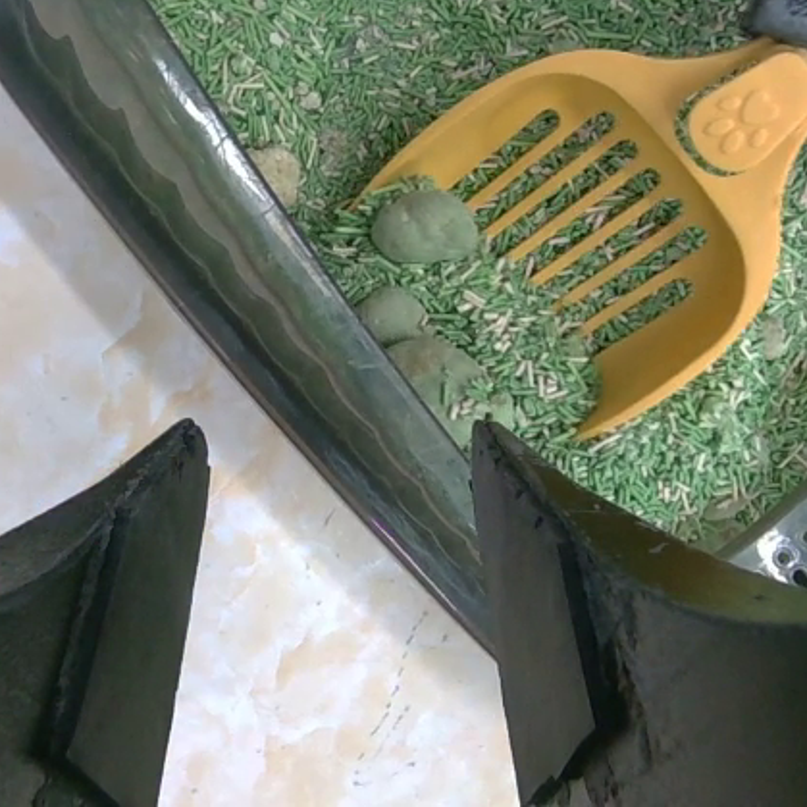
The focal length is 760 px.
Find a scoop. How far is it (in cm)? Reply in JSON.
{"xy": [752, 122], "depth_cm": 17.4}
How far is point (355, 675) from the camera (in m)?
0.269
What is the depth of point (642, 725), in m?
0.066
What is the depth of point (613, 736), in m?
0.073
